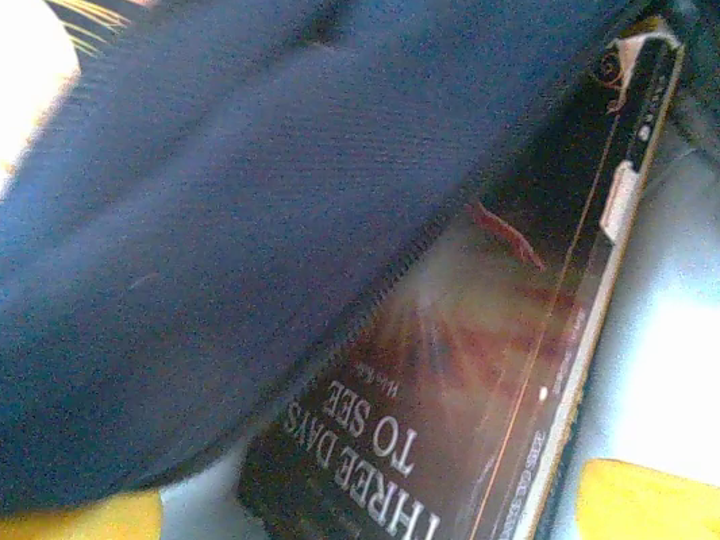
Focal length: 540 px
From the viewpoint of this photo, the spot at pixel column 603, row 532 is 0.083 m away.
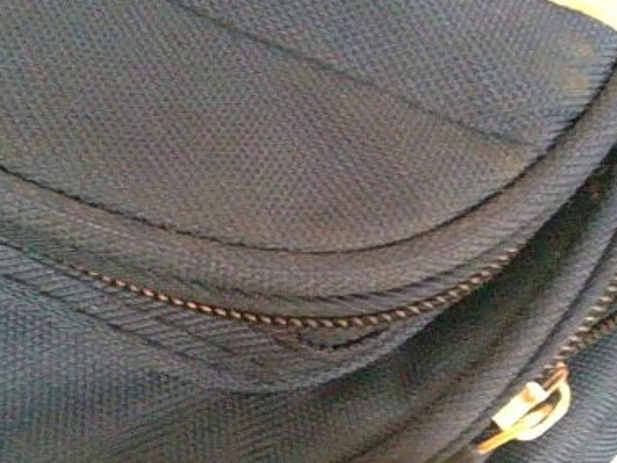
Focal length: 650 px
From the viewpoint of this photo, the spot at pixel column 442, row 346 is 0.083 m away.
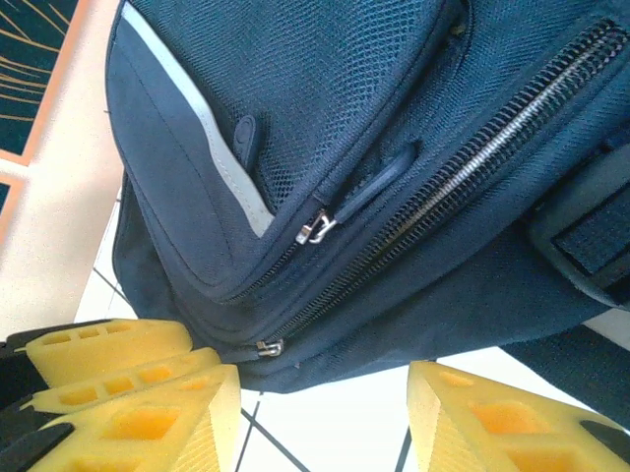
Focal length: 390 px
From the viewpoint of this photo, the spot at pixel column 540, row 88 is 0.086 m away.
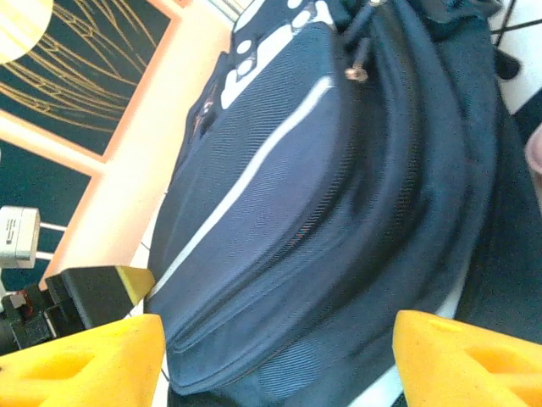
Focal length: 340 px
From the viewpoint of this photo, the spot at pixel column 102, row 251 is 0.650 m away.
